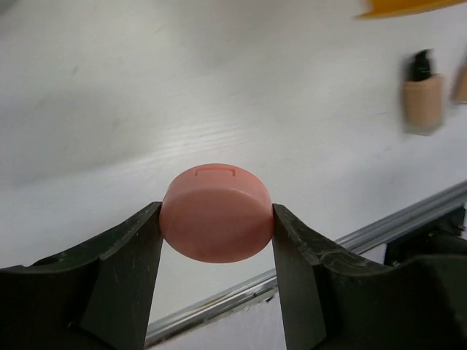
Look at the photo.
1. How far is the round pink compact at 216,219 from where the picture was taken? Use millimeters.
The round pink compact at 216,219 has a depth from the camera of 129 mm.
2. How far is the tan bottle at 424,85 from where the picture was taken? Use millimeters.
The tan bottle at 424,85 has a depth from the camera of 328 mm.
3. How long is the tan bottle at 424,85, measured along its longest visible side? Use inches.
End to end, the tan bottle at 424,85 spans about 3.9 in.
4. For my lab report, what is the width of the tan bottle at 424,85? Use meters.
The physical width of the tan bottle at 424,85 comes out to 0.043 m.
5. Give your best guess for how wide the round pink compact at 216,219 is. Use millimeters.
The physical width of the round pink compact at 216,219 comes out to 51 mm.
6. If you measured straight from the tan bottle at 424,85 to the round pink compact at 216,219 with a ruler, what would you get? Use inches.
A straight line from the tan bottle at 424,85 to the round pink compact at 216,219 would be 13.0 in long.
